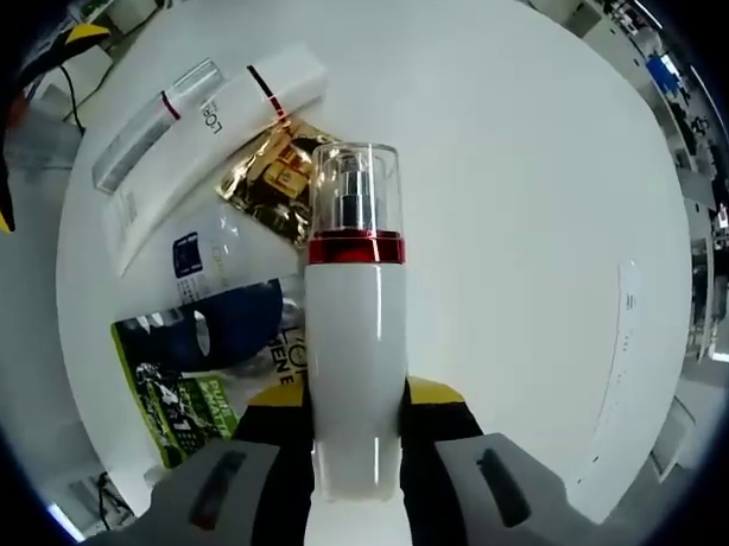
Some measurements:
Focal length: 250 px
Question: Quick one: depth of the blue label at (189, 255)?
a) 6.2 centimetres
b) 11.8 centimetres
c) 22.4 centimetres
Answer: b) 11.8 centimetres

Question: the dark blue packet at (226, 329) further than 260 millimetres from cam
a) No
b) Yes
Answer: a) No

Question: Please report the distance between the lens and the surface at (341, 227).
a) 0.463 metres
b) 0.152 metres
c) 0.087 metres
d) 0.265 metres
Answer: c) 0.087 metres

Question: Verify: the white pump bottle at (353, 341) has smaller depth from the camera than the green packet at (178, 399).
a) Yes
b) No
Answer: a) Yes

